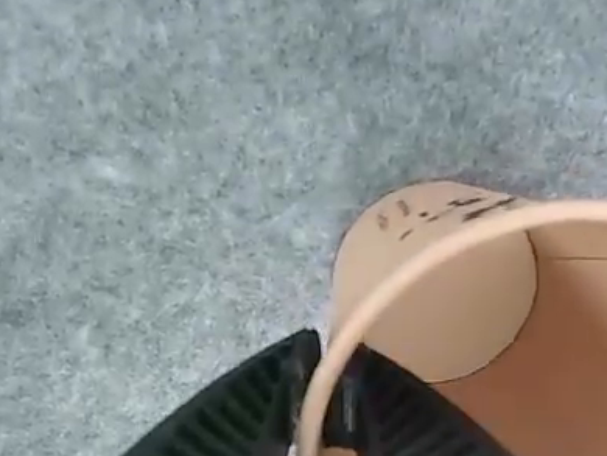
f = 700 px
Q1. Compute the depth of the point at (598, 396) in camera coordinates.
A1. 15.5 cm

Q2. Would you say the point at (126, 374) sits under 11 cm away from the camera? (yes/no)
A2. No

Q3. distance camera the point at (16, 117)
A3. 16.8 cm

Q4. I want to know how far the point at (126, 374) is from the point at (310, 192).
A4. 6.8 cm

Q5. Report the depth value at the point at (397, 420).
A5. 10.7 cm

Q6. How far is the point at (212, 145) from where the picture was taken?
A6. 17.2 cm

